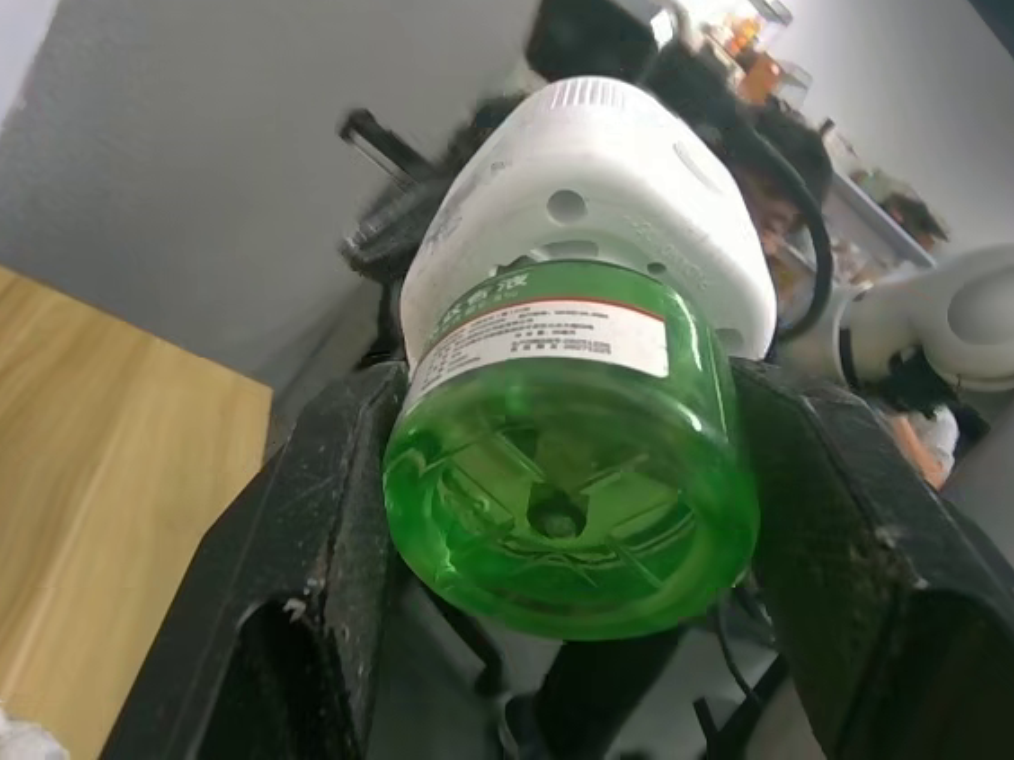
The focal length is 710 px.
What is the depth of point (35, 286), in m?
0.511
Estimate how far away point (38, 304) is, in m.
0.501
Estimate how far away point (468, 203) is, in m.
0.113
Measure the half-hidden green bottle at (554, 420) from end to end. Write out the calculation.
Real size ≈ 4.8 cm
Edge pixels: (524, 268), (598, 638)
Size in the image = √((598 - 524)² + (638 - 268)²) = 377 px
